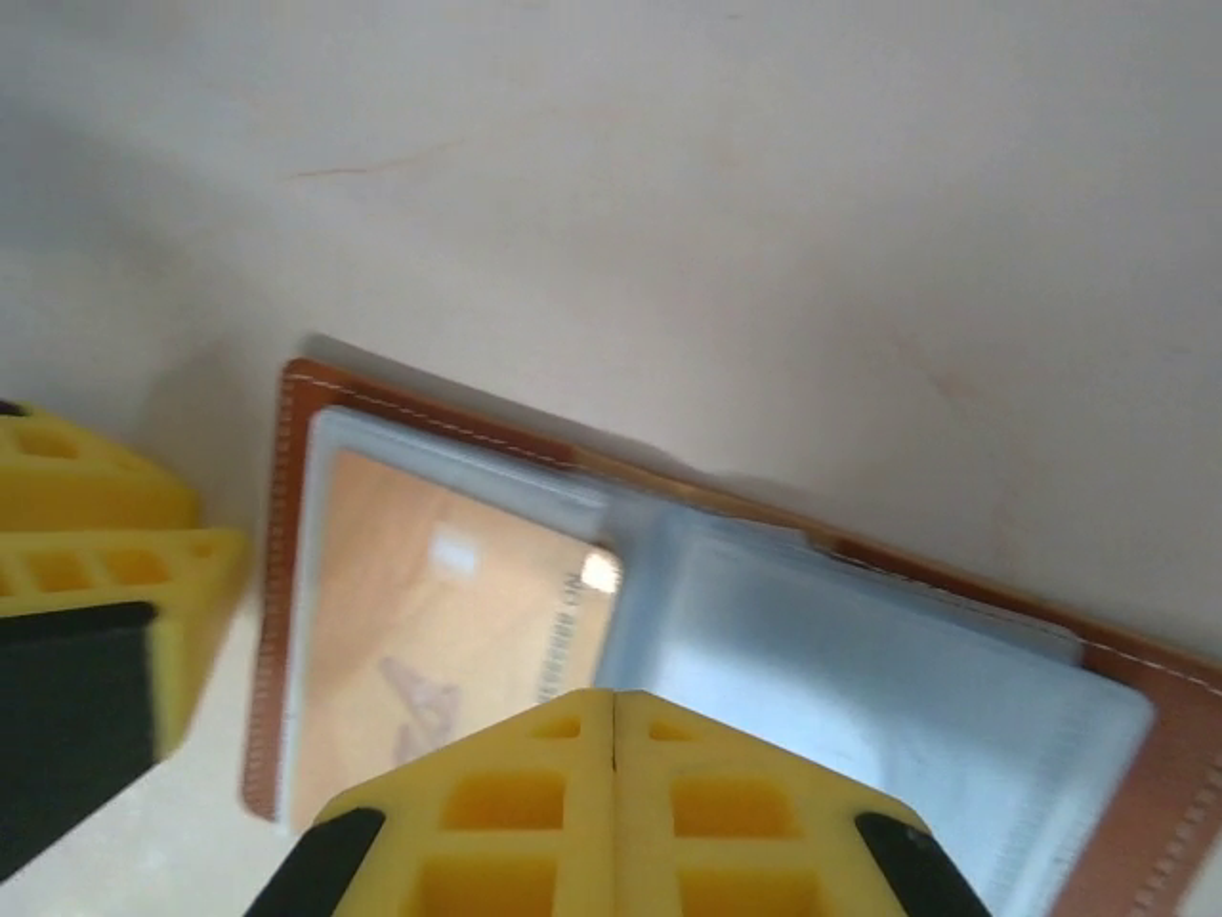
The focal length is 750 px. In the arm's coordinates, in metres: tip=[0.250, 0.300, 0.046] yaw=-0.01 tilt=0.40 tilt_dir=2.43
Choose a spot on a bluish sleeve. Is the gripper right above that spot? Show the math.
Bluish sleeve: at (898, 669)
Going straight down, the gripper lands at: (670, 637)
Gap right in the picture ≈ 0.034 m
Gap up in the picture ≈ 0.000 m
Picture right, in the arm's axes = (cos(yaw), sin(yaw)) = (cos(-0.01), sin(-0.01)) = (1.000, -0.010)
Picture up, in the arm's axes = (-sin(yaw), cos(yaw)) = (0.010, 1.000)
Move = gap right * picture right + gap up * picture up = 0.034 * (1.000, -0.010) + 0.000 * (0.010, 1.000) = (0.034, 0.000) m
Target = tip + move = (0.250, 0.300) + (0.034, 0.000) = (0.284, 0.300) m
Distance to move = sqrt(0.034^2 + 0.000^2) = 0.034 m
Lined up (within 0.02 m)? 0.034 >= 0.02, so no
